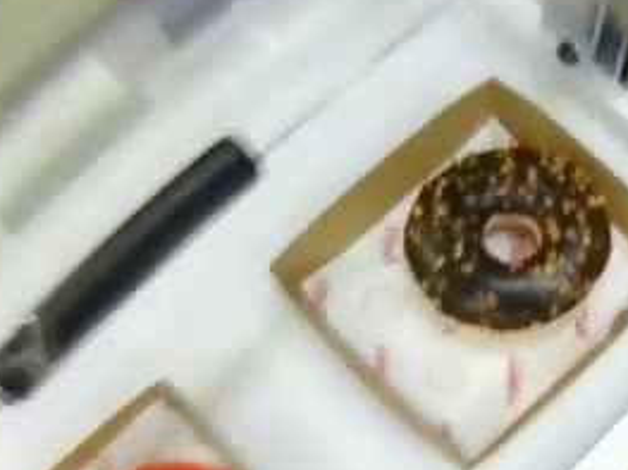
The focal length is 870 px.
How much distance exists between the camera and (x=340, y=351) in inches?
15.05

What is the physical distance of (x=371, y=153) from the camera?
0.43m

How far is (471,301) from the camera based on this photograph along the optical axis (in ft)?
1.22

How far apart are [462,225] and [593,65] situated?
10.6cm

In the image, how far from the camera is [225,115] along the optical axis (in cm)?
24.0

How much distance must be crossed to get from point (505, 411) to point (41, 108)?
0.774 ft

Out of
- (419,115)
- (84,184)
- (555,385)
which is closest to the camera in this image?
(84,184)

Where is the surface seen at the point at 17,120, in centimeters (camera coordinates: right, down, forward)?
(-9.4, -3.7, 26.4)

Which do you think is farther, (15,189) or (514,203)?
(514,203)

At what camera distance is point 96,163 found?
0.825 ft

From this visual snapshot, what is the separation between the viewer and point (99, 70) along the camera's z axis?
263mm

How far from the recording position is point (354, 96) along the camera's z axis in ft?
1.47

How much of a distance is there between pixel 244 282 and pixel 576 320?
15.9 centimetres

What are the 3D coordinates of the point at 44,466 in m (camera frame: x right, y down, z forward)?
(-0.138, 0.111, 0.409)

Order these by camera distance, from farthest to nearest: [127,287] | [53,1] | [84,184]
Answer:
1. [53,1]
2. [84,184]
3. [127,287]

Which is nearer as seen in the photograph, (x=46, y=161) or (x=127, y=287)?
(x=127, y=287)

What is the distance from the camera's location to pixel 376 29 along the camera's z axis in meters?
0.24

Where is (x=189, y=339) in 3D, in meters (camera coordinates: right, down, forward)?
(-0.061, 0.050, 0.417)

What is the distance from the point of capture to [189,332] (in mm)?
418

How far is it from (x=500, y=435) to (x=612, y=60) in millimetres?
178

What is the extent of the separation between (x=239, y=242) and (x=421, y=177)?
0.310ft

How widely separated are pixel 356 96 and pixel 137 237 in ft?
0.82
